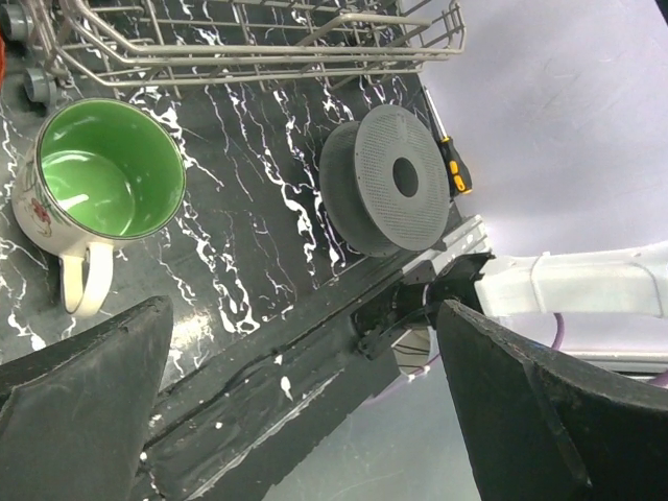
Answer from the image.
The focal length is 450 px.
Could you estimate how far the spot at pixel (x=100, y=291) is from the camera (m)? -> 0.302 meters
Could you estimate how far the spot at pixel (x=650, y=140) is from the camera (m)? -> 0.633 meters
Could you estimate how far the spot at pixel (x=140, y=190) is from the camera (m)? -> 0.389 meters
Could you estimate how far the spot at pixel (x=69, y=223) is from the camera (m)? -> 0.282 meters
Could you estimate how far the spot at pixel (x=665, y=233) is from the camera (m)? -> 0.669 meters
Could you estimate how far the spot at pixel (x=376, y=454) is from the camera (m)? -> 0.589 meters
